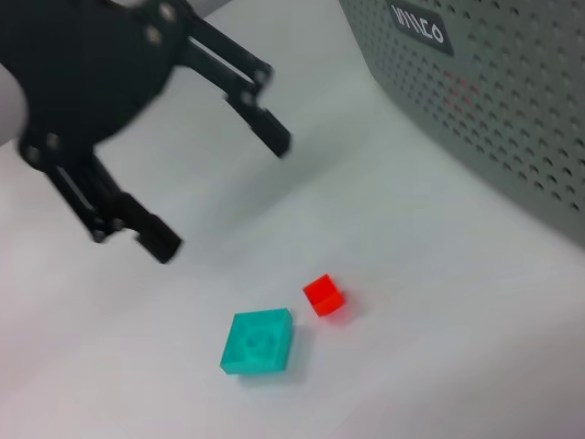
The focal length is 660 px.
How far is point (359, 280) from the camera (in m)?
0.345
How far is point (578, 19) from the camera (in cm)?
20.2
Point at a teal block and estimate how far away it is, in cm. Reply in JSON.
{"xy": [258, 345], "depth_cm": 33.0}
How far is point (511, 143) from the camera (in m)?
0.289
